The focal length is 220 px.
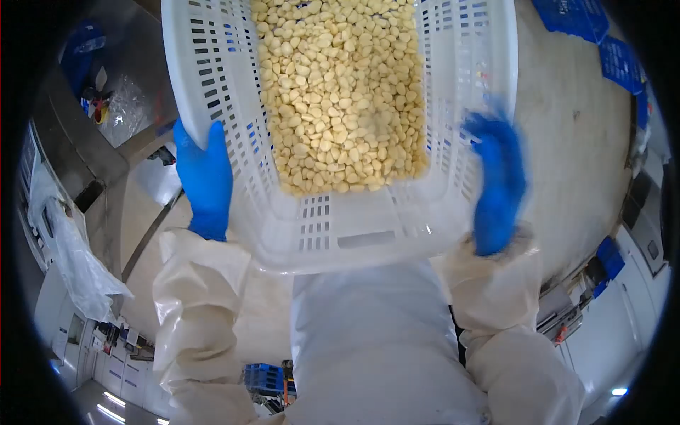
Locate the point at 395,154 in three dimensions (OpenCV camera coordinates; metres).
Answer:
(0.108, -0.134, 0.461)

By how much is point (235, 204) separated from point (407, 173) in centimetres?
38.3

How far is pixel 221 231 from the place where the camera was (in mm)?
218

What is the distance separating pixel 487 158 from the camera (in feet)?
0.522

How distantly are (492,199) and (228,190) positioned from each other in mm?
273

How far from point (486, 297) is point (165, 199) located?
1281mm

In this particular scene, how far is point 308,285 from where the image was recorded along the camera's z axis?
44.3 centimetres

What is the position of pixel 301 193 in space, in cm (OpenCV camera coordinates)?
(-10.6, -5.1, 50.5)

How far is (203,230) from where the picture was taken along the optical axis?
0.204 m

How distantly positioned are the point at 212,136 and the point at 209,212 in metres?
0.090

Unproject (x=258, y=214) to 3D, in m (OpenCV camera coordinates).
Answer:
(-0.155, -0.001, 0.360)

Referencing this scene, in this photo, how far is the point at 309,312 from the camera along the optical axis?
40.9 cm

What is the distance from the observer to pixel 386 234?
1.292ft

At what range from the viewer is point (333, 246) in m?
0.387

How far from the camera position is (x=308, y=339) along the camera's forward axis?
381 millimetres

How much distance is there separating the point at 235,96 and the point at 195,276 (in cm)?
27.2

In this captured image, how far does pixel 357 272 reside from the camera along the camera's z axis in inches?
15.11
